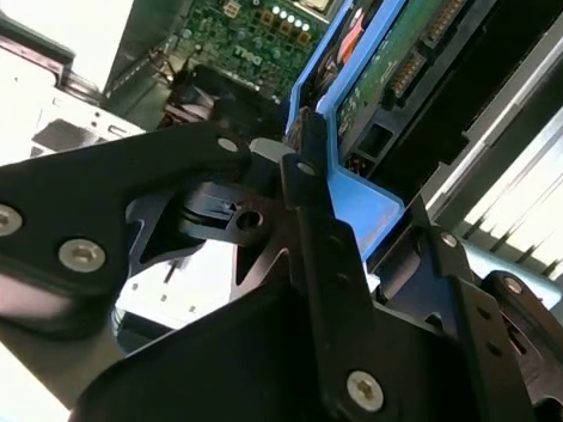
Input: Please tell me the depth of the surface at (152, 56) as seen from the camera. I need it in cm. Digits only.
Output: 40.4
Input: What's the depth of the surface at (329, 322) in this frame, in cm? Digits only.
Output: 7.5
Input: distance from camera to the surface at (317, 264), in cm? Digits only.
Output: 8.5
